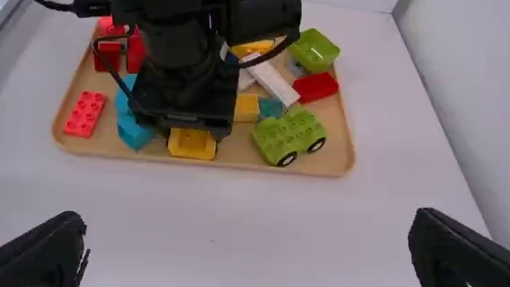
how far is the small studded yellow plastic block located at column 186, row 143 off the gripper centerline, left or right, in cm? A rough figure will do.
7 cm left.
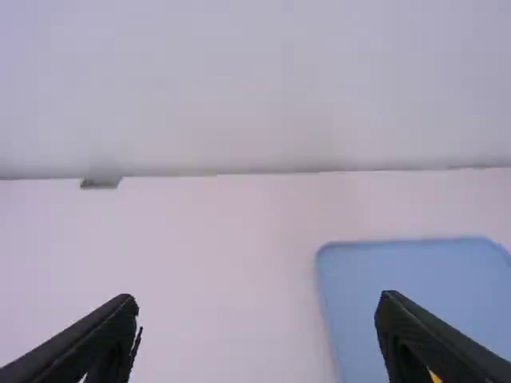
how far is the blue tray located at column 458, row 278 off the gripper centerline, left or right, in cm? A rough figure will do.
26 cm right.
